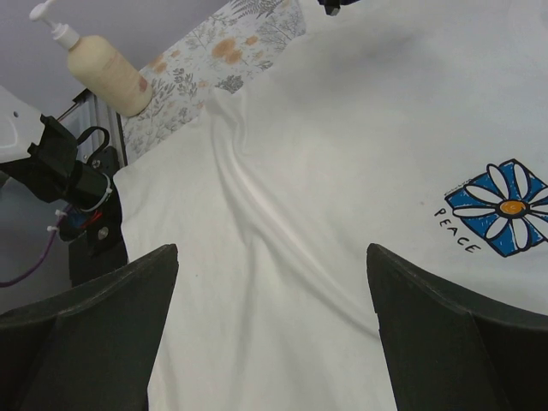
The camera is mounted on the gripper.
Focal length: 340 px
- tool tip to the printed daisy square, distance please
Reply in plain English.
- Straight-line range from the fingertips to the printed daisy square: 23.1 cm.
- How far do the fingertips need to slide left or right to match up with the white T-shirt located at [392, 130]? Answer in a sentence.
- The arm's lateral step to align the jaws with the white T-shirt is 12.5 cm to the right.
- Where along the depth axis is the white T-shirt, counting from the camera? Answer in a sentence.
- The distance from the camera to the white T-shirt is 35.4 cm.
